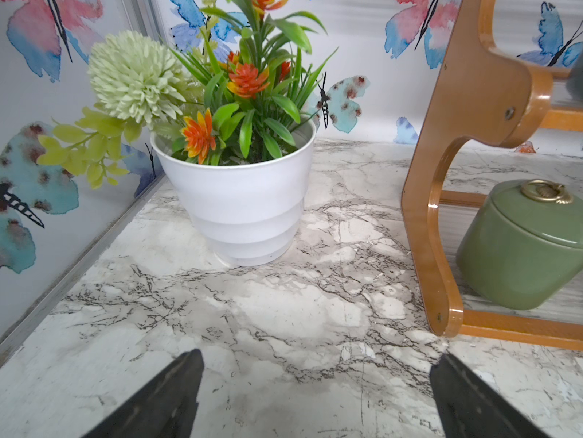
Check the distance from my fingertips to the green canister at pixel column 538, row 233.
about 163 mm
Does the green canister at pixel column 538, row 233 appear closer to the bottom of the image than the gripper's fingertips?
no
